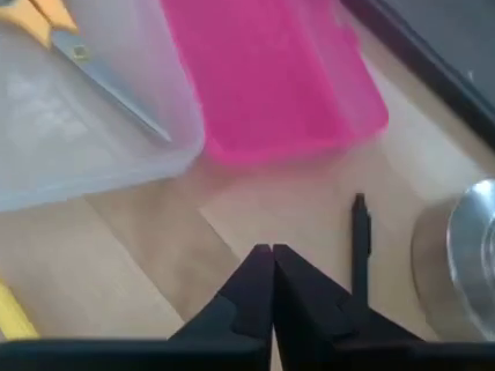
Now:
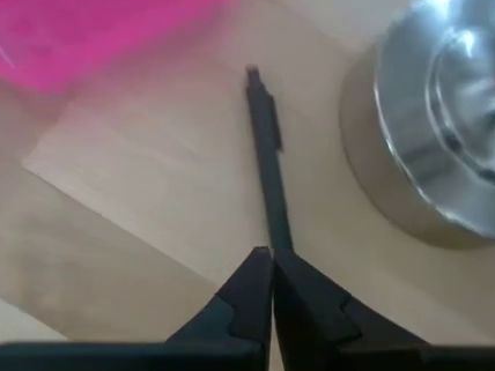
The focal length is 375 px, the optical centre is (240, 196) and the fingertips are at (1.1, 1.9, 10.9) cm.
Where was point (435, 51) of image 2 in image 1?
[490, 220]
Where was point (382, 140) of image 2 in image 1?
[447, 269]
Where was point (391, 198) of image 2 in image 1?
[443, 314]
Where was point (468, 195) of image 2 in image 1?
out of view
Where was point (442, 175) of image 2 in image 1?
[487, 306]
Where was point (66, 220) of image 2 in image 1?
[216, 256]
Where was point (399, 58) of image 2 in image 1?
[463, 217]
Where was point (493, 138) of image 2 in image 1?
out of view
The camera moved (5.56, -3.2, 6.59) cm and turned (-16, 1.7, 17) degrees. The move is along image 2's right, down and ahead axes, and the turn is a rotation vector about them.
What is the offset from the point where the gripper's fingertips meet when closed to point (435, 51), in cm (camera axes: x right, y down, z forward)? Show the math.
In image 1: (490, 220)
Lens distortion: small, but the parallax is too slight for a reliable depth
Estimated depth ~ 16.7 cm
Right of the camera = (x - centre x) * depth / focal length = (435 - 240) * 16.7 / 375 = 8.7 cm
Down from the camera = (y - centre y) * depth / focal length = (51 - 196) * 16.7 / 375 = -6.5 cm
Offset = (right, down, depth) - fingertips = (8.7, -6.5, 16.7) - (1.1, 1.9, 10.9) = (7.6, -8.4, 5.8) cm
Would closing now pinch that exact spot? no
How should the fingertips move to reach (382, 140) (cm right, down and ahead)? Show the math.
In image 1: (447, 269)
Lens distortion: small
With the camera's turn undone = (447, 269) rotated by (16, -1.7, -17) degrees = (431, 103)
Disparity in x = 431 - 382 = 49 px
Pixels from centre = 431 - 240 = 191 px
Depth = (focal length * move right - pixels from centre * move ahead) / disparity = (375 * 5.56 - 191 * 6.59) / 49 = (2085 - 1258.69) / 49 = 826.31 / 49 = 16.9 cm
Right of the camera = (x - centre x) * depth / focal length = (382 - 240) * 16.9 / 375 = 6.4 cm
Down from the camera = (y - centre y) * depth / focal length = (140 - 196) * 16.9 / 375 = -2.5 cm
Offset = (right, down, depth) - fingertips = (6.4, -2.5, 16.9) - (1.1, 1.9, 10.9) = (5.3, -4.4, 6.0) cm
Would closing now pinch that exact spot? no
